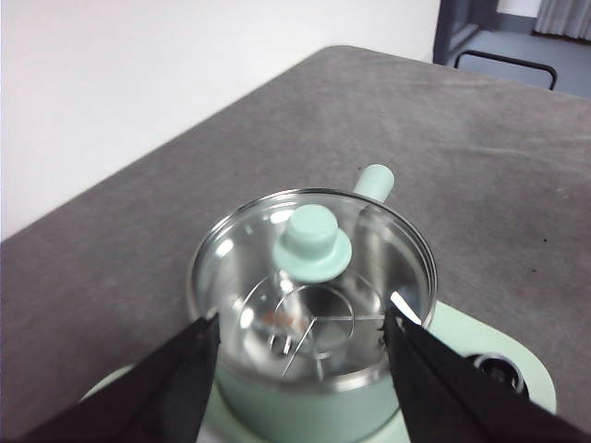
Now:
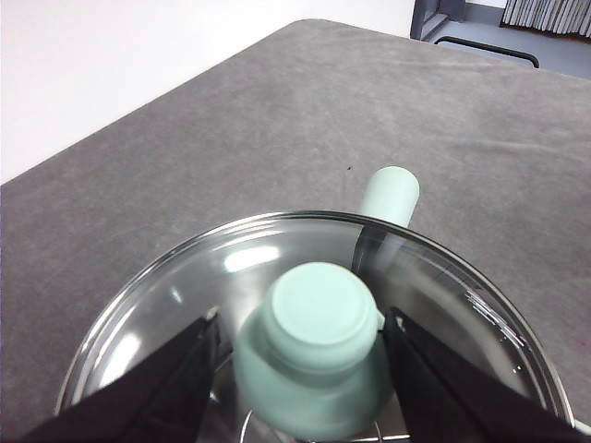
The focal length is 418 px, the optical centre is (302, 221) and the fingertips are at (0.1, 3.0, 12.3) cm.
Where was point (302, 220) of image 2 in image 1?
[313, 197]
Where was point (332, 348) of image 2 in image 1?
[316, 236]
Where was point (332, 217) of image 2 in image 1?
[331, 192]
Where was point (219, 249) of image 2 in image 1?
[268, 209]
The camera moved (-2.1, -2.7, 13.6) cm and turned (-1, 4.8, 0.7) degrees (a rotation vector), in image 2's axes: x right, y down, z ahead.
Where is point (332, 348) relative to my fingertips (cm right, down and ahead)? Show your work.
Same point in image 1: (316, 236)
Lens distortion: small
Corrected for the turn = (316, 236) rotated by (1, -4.8, -0.7) degrees = (281, 229)
Shift in y = 229 - 348 = -119 px
Pixels from centre = 229 - 221 = 8 px
Depth = (focal length × move down - pixels from centre × move ahead) / shift = (418 × (-2.7) - 8 × 13.6) / (-119) = (-1128.6 - 108.8) / (-119) = -1237.4 / (-119) = 10.4 cm
Right of the camera = (x - centre x) × depth / focal length = (332 - 302) × 10.4 / 418 = 0.7 cm
Down from the camera = (y - centre y) × depth / focal length = (348 - 221) × 10.4 / 418 = 3.2 cm
Offset = (right, down, depth) - fingertips = (0.7, 3.2, 10.4) - (0.1, 3.0, 12.3) = (0.6, 0.2, -1.9) cm
If I closed now, would that point be between the fingertips? yes
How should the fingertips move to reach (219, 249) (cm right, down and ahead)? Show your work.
Same point in image 1: (268, 209)
Lens distortion: small
Corrected for the turn = (268, 209) rotated by (1, -4.8, -0.7) degrees = (232, 202)
Shift in y = 202 - 249 = -47 px
Pixels from centre = 202 - 221 = -19 px
Depth = (focal length × move down - pixels from centre × move ahead) / shift = (418 × (-2.7) - (-19) × 13.6) / (-47) = (-1128.6 - (-258.4)) / (-47) = -870.2 / (-47) = 18.5 cm
Right of the camera = (x - centre x) × depth / focal length = (219 - 302) × 18.5 / 418 = -3.7 cm
Down from the camera = (y - centre y) × depth / focal length = (249 - 221) × 18.5 / 418 = 1.2 cm
Offset = (right, down, depth) - fingertips = (-3.7, 1.2, 18.5) - (0.1, 3.0, 12.3) = (-3.8, -1.8, 6.2) cm
If I closed now, would that point be between the fingertips? no
